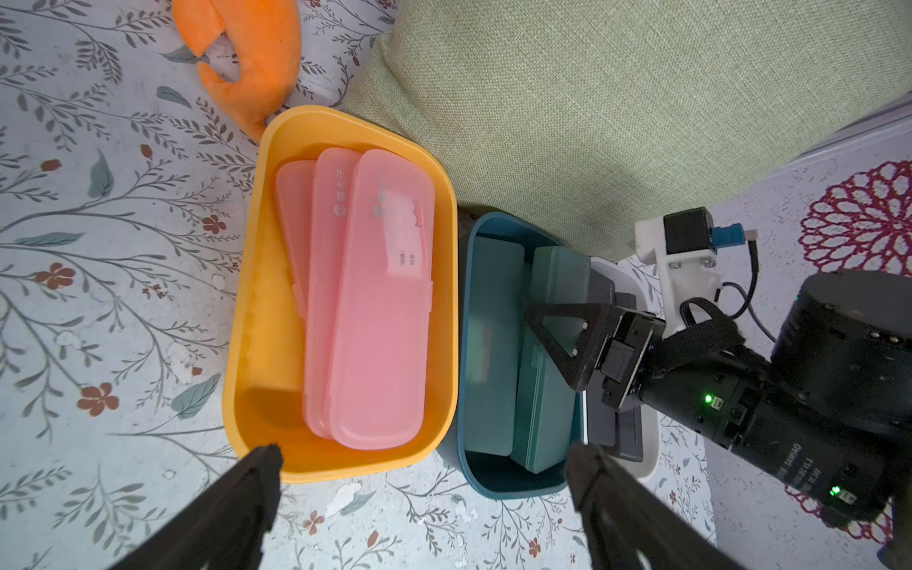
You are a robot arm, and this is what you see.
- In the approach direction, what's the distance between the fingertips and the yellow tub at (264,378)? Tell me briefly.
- 12.2 centimetres forward.
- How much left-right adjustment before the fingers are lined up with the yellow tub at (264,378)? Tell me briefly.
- 12.7 centimetres left, roughly.
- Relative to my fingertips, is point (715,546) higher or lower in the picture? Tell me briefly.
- Point (715,546) is lower in the picture.
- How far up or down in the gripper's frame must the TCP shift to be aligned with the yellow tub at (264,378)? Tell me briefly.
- It's 8.1 centimetres down in the gripper's frame.
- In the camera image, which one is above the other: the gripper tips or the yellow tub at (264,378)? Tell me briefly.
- In the camera image, the yellow tub at (264,378) is above the gripper tips.
